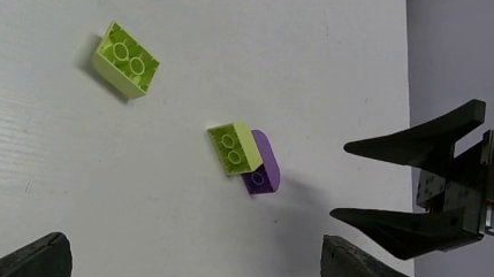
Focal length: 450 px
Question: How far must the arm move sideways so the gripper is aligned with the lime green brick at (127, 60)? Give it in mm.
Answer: Left by 57 mm

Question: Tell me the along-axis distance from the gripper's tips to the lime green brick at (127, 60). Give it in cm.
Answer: About 20.3 cm

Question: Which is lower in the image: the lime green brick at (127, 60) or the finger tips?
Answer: The finger tips

